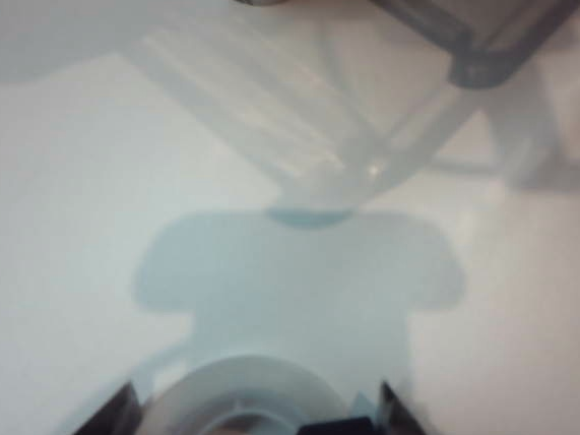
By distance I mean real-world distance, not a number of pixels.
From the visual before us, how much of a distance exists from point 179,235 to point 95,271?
2.3 centimetres

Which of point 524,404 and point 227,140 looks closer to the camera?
point 524,404

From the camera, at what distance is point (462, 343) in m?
0.116

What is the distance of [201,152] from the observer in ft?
0.449

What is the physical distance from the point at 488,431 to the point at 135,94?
0.442 feet

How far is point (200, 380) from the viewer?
110 mm

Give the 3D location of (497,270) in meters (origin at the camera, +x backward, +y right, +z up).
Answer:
(-0.124, 0.056, -0.014)

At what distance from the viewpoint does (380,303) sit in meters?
0.120

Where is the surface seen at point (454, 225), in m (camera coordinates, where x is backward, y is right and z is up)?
(-0.129, 0.046, -0.002)

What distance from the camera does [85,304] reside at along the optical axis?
11.8cm

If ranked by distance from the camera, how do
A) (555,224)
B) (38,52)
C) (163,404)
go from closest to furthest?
(163,404) < (555,224) < (38,52)

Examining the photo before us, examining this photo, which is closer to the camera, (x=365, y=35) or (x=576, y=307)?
(x=576, y=307)

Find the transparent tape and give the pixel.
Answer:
(248, 419)

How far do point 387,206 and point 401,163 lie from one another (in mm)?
15

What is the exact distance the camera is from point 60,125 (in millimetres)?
139

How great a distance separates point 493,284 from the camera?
0.122 meters

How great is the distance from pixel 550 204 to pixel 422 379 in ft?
0.209

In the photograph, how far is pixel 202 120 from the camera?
0.141 m
